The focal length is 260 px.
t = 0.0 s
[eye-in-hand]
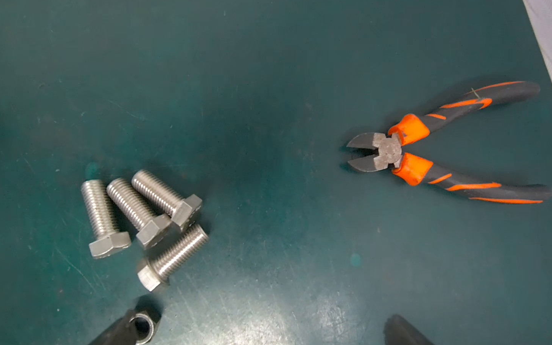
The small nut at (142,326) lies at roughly 18 centimetres from the camera.
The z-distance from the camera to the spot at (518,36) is 25 centimetres.
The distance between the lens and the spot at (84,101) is 19 centimetres.
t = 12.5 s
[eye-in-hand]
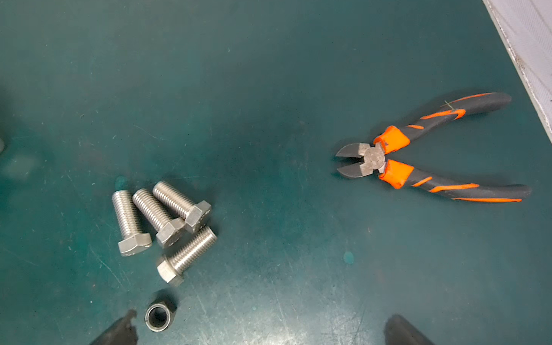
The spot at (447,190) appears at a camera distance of 22 centimetres.
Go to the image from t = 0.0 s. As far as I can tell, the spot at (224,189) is 20 centimetres from the camera.
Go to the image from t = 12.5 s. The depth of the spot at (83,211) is 22 centimetres.
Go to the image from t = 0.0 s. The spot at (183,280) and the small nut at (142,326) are 4 centimetres apart.
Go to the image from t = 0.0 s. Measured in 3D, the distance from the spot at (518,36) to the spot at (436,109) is 10 centimetres.
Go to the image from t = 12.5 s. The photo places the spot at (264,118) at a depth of 24 centimetres.
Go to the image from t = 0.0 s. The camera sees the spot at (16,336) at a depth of 17 centimetres.
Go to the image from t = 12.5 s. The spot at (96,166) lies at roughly 23 centimetres from the camera.
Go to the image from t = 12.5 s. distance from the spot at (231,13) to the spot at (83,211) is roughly 23 centimetres
